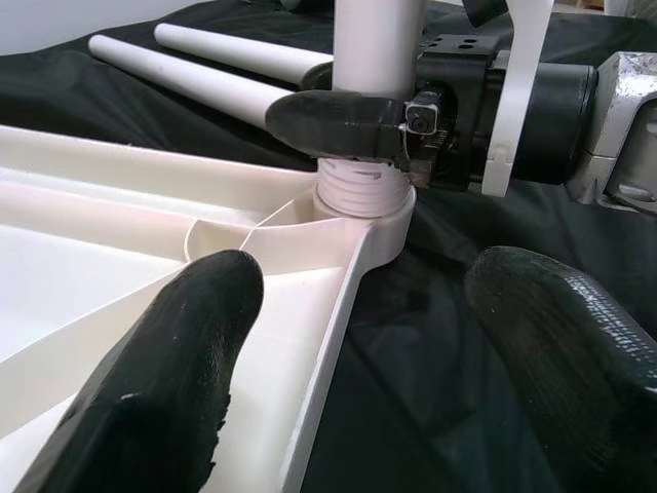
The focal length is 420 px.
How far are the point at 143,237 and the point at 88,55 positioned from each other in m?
0.31

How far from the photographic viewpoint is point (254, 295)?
0.316 feet

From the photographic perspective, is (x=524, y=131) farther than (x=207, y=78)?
No

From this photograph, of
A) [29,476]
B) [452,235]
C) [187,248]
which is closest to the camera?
[29,476]

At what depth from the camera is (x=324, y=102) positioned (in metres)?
0.17

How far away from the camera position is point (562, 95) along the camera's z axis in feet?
0.51

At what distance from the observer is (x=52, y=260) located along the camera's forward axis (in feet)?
0.69

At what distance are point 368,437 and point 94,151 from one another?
0.22 metres

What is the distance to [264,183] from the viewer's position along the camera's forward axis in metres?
0.23

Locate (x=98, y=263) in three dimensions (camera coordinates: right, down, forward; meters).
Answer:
(-0.118, 0.010, 0.208)

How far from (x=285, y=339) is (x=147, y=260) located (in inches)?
3.33

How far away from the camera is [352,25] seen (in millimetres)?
160

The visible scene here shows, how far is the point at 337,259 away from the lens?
20.7 centimetres

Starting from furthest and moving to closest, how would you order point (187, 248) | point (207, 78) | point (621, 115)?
point (207, 78) → point (187, 248) → point (621, 115)

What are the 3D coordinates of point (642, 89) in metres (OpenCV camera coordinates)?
(0.104, -0.052, 0.139)

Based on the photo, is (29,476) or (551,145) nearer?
(29,476)

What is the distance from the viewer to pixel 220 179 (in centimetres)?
23.4

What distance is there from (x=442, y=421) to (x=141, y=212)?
0.17m

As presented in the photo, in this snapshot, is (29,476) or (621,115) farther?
(621,115)

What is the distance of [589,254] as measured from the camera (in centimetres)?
24.2

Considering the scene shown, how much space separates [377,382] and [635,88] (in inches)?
5.61

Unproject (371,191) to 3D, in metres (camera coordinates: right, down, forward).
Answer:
(0.017, -0.024, 0.193)

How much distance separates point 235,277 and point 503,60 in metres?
0.14
